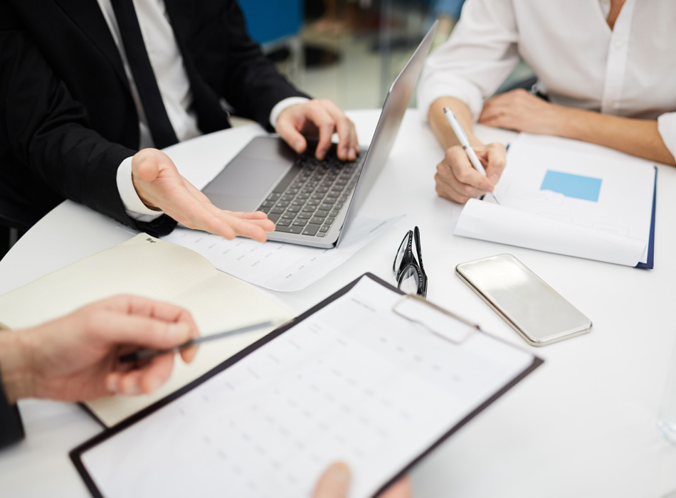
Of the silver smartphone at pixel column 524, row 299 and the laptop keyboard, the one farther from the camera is the laptop keyboard.
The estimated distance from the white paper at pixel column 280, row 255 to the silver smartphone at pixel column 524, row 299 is 24.7 cm.
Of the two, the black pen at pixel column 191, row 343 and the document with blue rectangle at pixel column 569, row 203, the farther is the document with blue rectangle.
